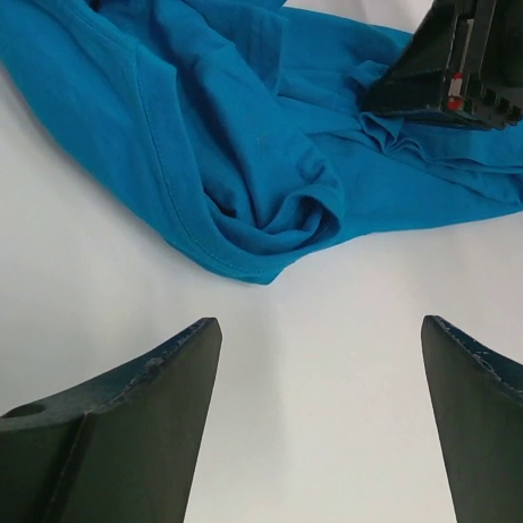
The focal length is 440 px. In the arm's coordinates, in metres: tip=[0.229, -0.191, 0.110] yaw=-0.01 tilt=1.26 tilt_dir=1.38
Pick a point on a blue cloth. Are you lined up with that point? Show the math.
Blue cloth: at (210, 110)
Where the gripper would land if lowered vertically: (230, 363)
Offset right in the picture ≈ -0.030 m
Offset up in the picture ≈ 0.122 m
Picture right, in the arm's axes = (cos(yaw), sin(yaw)) = (cos(-0.01), sin(-0.01)) = (1.000, -0.010)
Picture up, in the arm's axes = (-sin(yaw), cos(yaw)) = (0.010, 1.000)
Move = offset right * picture right + offset up * picture up = -0.030 * (1.000, -0.010) + 0.122 * (0.010, 1.000) = (-0.029, 0.122) m
Goal = tip + move = (0.229, -0.191) + (-0.029, 0.122) = (0.200, -0.069) m
Distance to move = sqrt((-0.029)^2 + 0.122^2) = 0.125 m
Lined up (within 0.02 m)? 0.125 >= 0.02, so no
